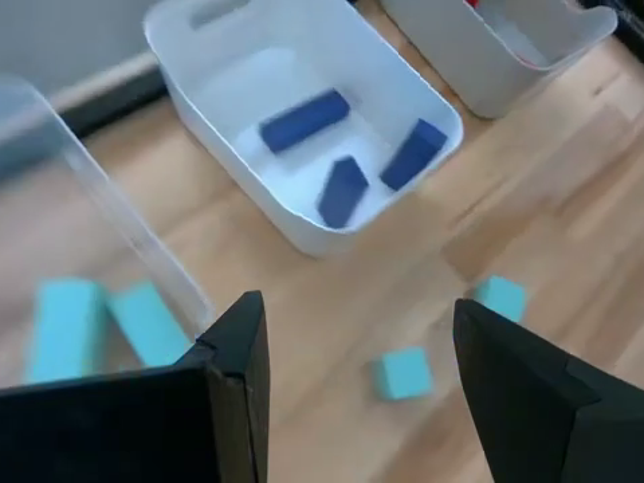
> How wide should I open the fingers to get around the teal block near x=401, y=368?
around 3.8 cm
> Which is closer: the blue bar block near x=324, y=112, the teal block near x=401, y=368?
the teal block
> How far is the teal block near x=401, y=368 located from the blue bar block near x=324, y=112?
around 21.2 cm
